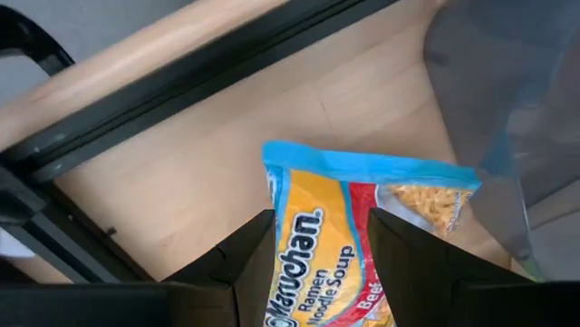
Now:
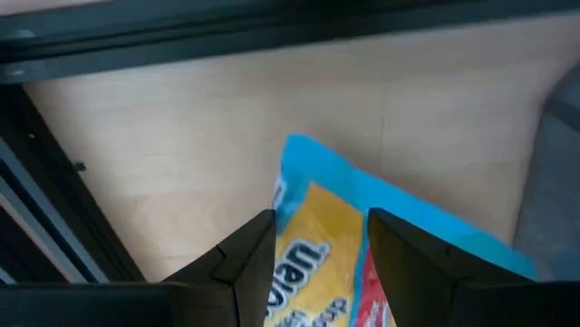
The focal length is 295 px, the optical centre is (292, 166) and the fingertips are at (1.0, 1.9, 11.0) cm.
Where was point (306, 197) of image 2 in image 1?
[292, 180]
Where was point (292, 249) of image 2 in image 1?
[296, 222]
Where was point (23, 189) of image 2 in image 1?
[72, 258]
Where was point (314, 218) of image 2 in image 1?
[304, 193]
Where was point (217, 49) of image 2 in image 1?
[191, 100]
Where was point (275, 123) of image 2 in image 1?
[250, 139]
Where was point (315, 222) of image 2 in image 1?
[306, 196]
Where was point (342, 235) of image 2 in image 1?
[329, 199]
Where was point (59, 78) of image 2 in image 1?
[84, 162]
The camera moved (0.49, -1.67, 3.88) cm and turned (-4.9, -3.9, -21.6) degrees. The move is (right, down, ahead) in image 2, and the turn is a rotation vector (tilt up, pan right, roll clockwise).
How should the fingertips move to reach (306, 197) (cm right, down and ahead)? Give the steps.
Same point in image 1: (292, 180)
Lens distortion: small
Without the rotation = (292, 180) rotated by (4.9, 3.9, 21.6) degrees = (311, 158)
Disparity in y = 158 - 197 = -39 px
Pixels from centre = 158 - 166 = -8 px
Depth = (focal length · move down - pixels from centre · move ahead) / disparity = (295 · (-1.67) - (-8) · 3.88) / (-39) = (-492.65 - (-31.04)) / (-39) = -461.61 / (-39) = 11.8 cm
Right of the camera = (x - centre x) · depth / focal length = (306 - 292) · 11.8 / 295 = 0.6 cm
Down from the camera = (y - centre y) · depth / focal length = (197 - 166) · 11.8 / 295 = 1.2 cm
Offset = (right, down, depth) - fingertips = (0.6, 1.2, 11.8) - (1.0, 1.9, 11.0) = (-0.4, -0.7, 0.8) cm
If I closed now, would that point be between the fingertips? maybe
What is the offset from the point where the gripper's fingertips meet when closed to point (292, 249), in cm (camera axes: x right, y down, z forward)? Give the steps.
Same point in image 1: (296, 222)
Lens distortion: small
Without the rotation = (296, 222) rotated by (4.9, 3.9, 21.6) degrees = (299, 198)
Disparity in y = 198 - 249 = -51 px
Pixels from centre = 198 - 166 = 32 px
Depth = (focal length · move down - pixels from centre · move ahead) / disparity = (295 · (-1.67) - 32 · 3.88) / (-51) = (-492.65 - 124.16) / (-51) = -616.81 / (-51) = 12.1 cm
Right of the camera = (x - centre x) · depth / focal length = (292 - 292) · 12.1 / 295 = 0.0 cm
Down from the camera = (y - centre y) · depth / focal length = (249 - 166) · 12.1 / 295 = 3.4 cm
Offset = (right, down, depth) - fingertips = (0.0, 3.4, 12.1) - (1.0, 1.9, 11.0) = (-1.0, 1.5, 1.1) cm
If I closed now, would that point be between the fingertips? maybe
